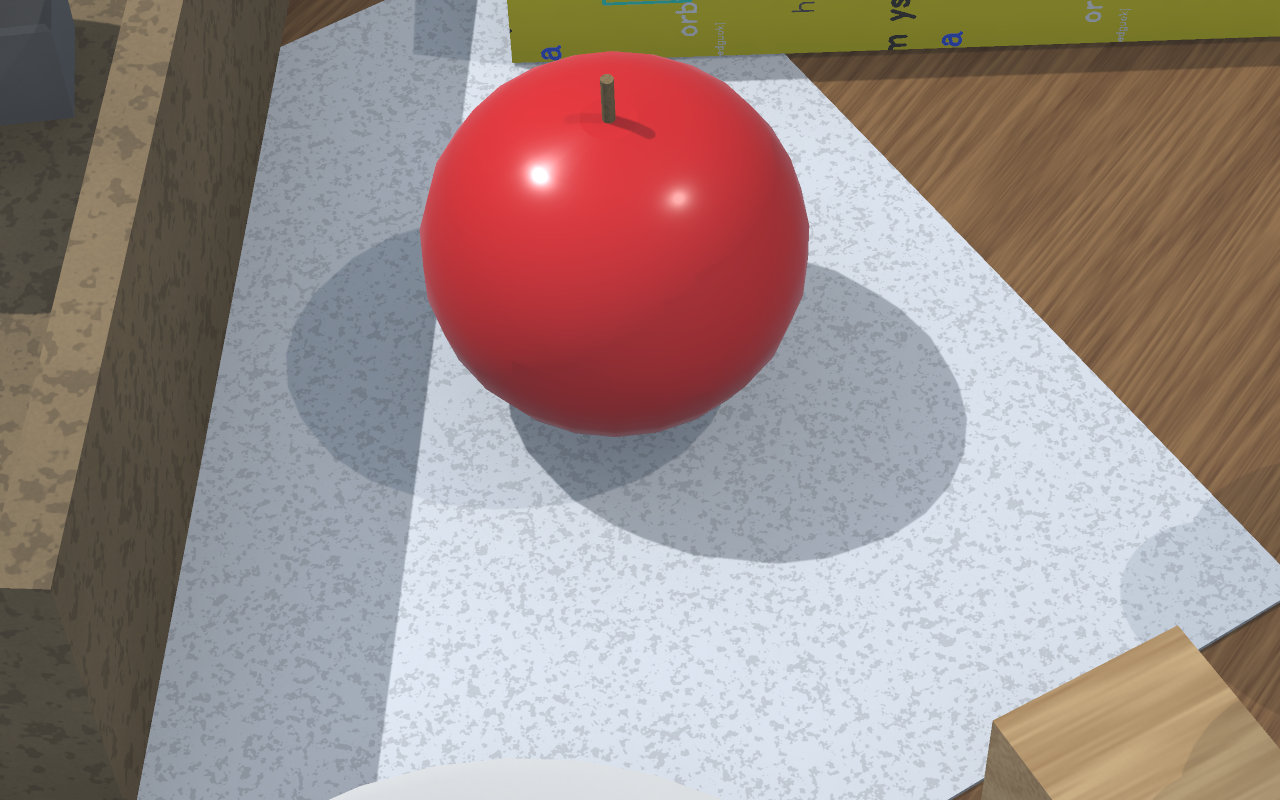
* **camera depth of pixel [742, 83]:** 600 millimetres
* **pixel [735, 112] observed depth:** 509 millimetres
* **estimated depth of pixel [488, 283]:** 498 millimetres
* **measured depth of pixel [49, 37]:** 574 millimetres
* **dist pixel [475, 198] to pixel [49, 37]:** 126 millimetres
